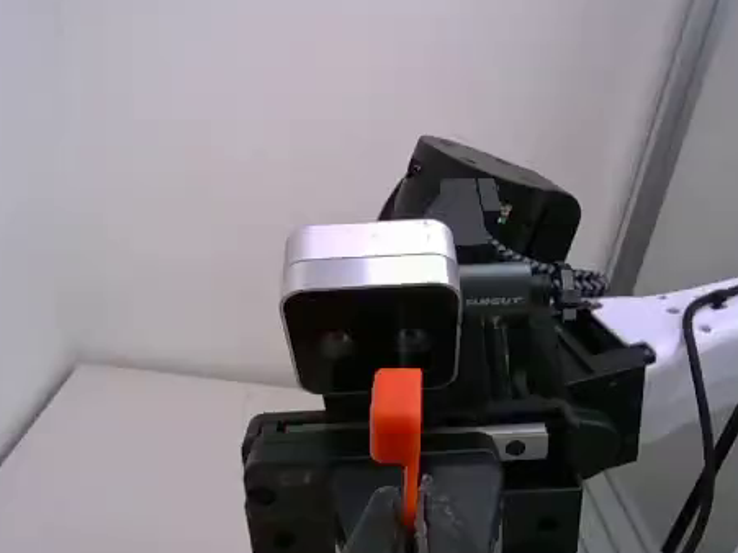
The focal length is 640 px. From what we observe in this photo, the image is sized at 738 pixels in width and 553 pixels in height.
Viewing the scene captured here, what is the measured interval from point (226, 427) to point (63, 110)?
0.474m

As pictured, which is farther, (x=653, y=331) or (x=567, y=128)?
(x=567, y=128)

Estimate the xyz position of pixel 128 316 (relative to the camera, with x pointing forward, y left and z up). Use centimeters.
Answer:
(97.6, 35.8, -6.0)

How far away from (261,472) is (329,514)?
0.077 feet

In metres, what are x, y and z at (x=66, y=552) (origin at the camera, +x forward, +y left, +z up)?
(0.677, 0.314, -0.288)

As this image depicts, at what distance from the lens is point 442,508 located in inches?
3.19

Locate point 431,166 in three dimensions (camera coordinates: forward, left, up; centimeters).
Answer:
(24.8, -2.4, 4.3)

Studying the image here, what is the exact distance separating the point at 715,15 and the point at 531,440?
778 mm

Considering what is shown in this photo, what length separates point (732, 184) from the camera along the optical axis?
2.846 ft

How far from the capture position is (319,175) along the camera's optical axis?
887 mm

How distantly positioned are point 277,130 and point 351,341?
737 mm

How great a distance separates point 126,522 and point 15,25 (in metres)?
0.567

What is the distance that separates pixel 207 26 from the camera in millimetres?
810

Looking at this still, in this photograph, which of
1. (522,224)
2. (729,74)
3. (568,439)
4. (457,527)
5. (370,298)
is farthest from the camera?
(729,74)

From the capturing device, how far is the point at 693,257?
35.97 inches

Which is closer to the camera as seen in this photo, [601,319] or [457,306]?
[457,306]

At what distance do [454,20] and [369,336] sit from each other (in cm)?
73.1

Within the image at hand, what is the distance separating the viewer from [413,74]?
83.1 cm

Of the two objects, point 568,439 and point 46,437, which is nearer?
point 568,439

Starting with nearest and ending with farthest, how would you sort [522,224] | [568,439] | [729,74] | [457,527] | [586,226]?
[457,527], [568,439], [522,224], [729,74], [586,226]

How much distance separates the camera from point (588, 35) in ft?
2.651

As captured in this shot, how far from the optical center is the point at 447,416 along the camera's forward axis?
196 mm

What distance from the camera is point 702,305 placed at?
12.35 inches
